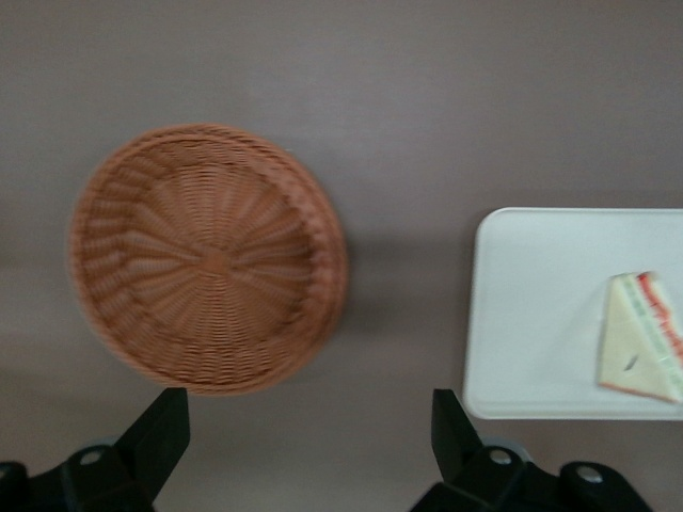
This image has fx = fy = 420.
The photo places the sandwich at (641, 336) at a depth of 0.501 m.
The photo places the tray at (534, 309) at a depth of 0.496 m.
The photo places the spot at (478, 461) at a depth of 0.102 m.
The photo places the spot at (421, 213) at a depth of 0.474 m.
The photo places the spot at (435, 208) at a depth of 0.473 m.
